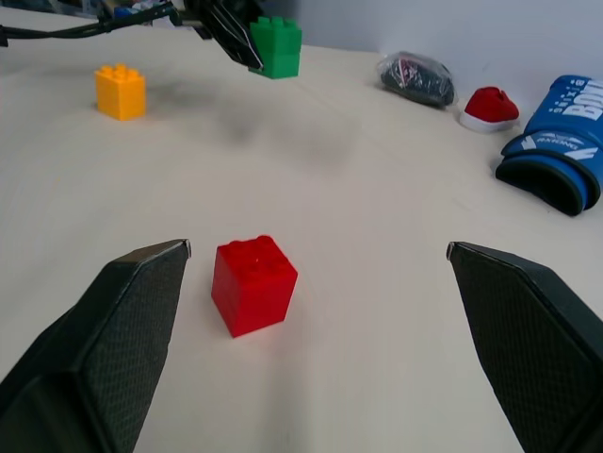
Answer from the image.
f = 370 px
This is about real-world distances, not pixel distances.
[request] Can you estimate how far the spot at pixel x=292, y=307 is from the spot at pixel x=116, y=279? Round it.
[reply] 15 centimetres
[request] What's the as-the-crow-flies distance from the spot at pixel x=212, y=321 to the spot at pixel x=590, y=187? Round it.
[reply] 44 centimetres
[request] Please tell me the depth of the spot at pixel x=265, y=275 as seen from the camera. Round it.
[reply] 18 centimetres
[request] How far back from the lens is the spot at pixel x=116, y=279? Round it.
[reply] 7 centimetres
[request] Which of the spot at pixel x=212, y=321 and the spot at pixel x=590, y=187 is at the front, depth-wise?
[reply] the spot at pixel x=212, y=321
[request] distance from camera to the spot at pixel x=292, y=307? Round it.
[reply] 22 centimetres
